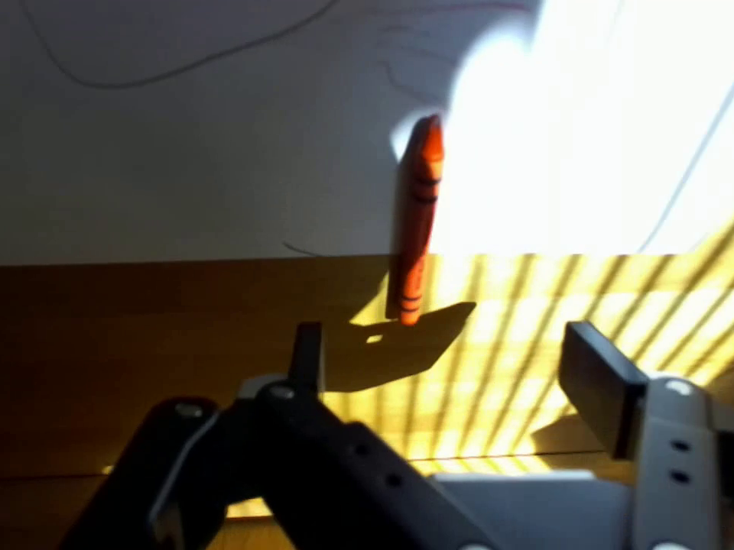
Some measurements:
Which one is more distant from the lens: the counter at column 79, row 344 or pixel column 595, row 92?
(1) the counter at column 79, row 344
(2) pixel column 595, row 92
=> (1)
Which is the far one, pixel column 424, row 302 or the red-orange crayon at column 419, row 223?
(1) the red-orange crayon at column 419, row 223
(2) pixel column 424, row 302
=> (2)
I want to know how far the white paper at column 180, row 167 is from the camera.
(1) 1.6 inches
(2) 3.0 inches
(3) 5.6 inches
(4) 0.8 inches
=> (3)
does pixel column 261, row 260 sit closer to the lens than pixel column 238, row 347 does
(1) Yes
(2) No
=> (1)
